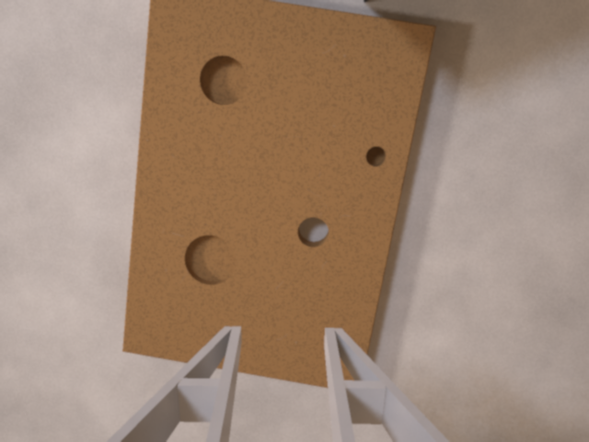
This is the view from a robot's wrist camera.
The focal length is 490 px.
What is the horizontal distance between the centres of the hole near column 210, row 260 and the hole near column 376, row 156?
7.9 cm
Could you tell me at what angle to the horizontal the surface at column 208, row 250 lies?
0°
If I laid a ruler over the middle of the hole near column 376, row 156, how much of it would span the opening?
0.8 cm
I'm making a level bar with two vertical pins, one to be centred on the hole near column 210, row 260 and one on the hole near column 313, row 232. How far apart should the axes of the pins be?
4.4 cm
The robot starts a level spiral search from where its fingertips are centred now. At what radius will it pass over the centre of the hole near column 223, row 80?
6.7 cm
